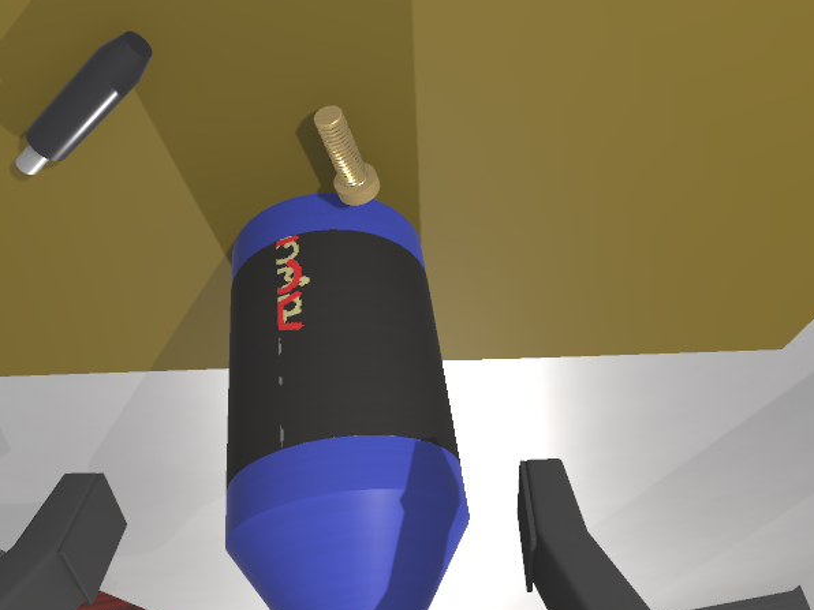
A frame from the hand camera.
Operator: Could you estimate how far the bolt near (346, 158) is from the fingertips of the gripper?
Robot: Around 9.1 cm
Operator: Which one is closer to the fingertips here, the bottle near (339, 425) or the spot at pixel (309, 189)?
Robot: The bottle near (339, 425)
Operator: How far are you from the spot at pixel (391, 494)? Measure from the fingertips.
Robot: Around 2.3 cm
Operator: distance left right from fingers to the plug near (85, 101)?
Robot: Left: 5.6 cm
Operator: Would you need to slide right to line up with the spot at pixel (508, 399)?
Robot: Yes
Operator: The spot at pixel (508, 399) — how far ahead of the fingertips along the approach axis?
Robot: Around 15.8 cm
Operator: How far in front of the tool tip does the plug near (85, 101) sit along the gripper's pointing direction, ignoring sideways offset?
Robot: Around 6.6 cm
